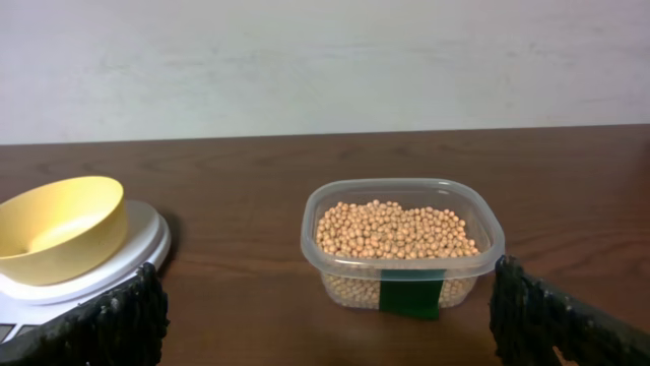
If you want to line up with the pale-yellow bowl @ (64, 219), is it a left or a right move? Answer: Going by the photo, left.
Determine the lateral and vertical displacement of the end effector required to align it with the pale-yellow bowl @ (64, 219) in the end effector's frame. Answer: It's 26.6 cm to the left and 10.3 cm down.
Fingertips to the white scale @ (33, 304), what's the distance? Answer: Close to 30.7 cm.
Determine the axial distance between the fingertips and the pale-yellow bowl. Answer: 21.5 cm or so.
